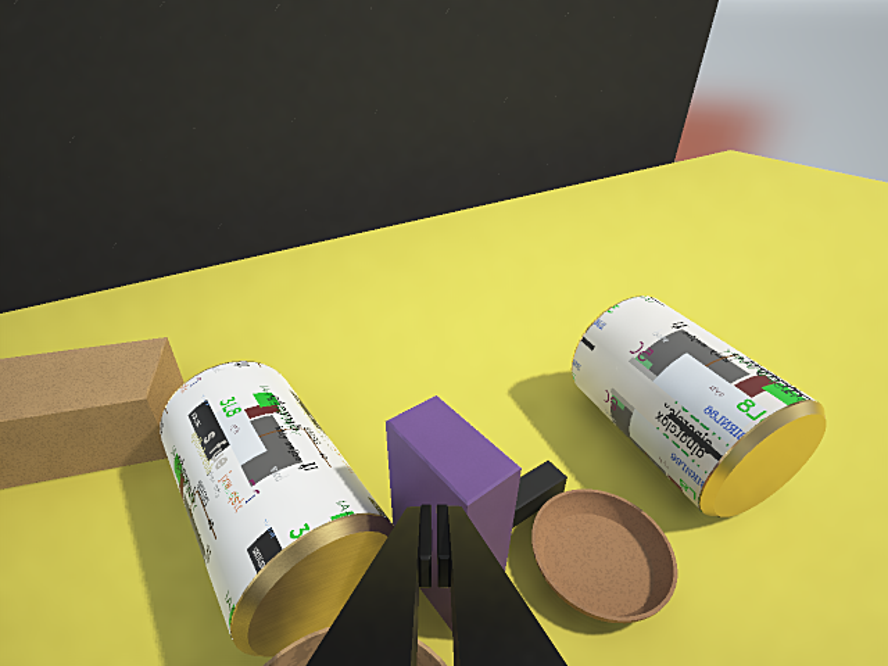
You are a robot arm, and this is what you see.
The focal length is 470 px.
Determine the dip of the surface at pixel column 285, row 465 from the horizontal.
7°

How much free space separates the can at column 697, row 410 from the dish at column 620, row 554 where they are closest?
2.2 cm

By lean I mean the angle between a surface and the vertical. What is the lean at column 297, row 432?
60°

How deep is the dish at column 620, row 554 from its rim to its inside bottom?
1.1 cm

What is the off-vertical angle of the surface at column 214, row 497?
48°

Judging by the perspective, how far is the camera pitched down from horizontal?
34°

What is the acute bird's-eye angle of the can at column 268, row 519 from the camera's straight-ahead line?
38°

